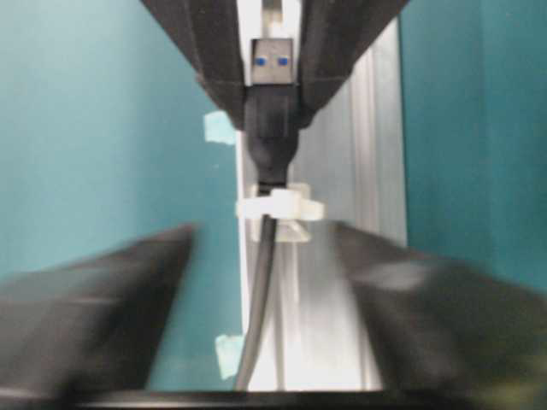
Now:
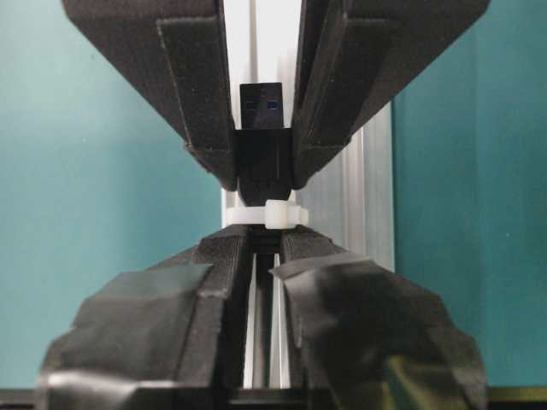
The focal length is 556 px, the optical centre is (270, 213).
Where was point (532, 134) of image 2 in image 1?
out of view
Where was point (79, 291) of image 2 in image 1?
[94, 64]
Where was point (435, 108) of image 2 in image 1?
out of view
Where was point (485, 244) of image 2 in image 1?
[485, 19]
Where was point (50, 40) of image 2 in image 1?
out of view
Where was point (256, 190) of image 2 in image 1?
moved
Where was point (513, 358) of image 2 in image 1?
[515, 129]
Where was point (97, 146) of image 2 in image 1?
out of view
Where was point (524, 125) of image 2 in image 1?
out of view
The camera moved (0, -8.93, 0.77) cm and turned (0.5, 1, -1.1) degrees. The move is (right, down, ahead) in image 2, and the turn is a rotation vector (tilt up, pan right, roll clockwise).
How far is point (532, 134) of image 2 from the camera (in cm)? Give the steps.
Same point in image 1: out of view, so can't triangulate
Estimated depth ~ 22.6 cm
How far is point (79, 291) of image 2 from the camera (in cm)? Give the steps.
Same point in image 1: (94, 64)
Lens distortion: small
Corrected for the turn = (94, 64) rotated by (-0.5, -1, 1.1) degrees = (87, 65)
Disparity in y = 65 - 291 = -226 px
Pixels from centre = 65 - 213 = -148 px
Depth = (focal length * move down - pixels from centre * move ahead) / disparity = (556 * (-8.93) - (-148) * 0.77) / (-226) = (-4965.08 - (-113.96)) / (-226) = -4851.12 / (-226) = 21.5 cm
